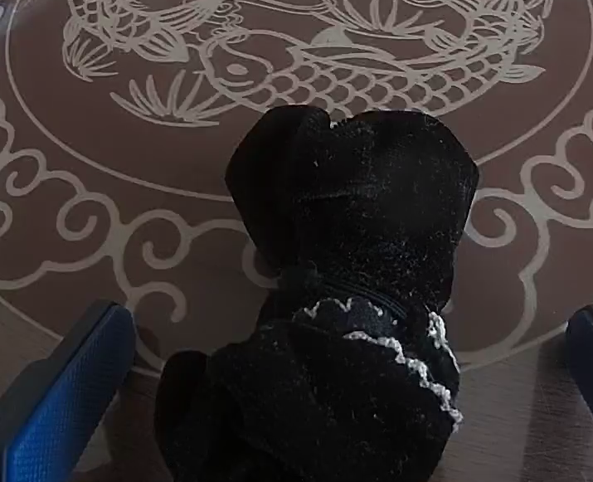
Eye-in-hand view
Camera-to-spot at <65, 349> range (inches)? Approximately 3.6 in.
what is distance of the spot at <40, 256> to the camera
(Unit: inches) Approximately 5.3 in.
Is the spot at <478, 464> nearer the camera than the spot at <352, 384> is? No.
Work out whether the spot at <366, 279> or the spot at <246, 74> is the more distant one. The spot at <246, 74>.
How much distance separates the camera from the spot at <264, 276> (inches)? Approximately 5.0 in.
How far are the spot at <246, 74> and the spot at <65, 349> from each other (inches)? Approximately 4.2 in.
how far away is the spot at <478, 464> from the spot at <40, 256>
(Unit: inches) Approximately 4.9 in.
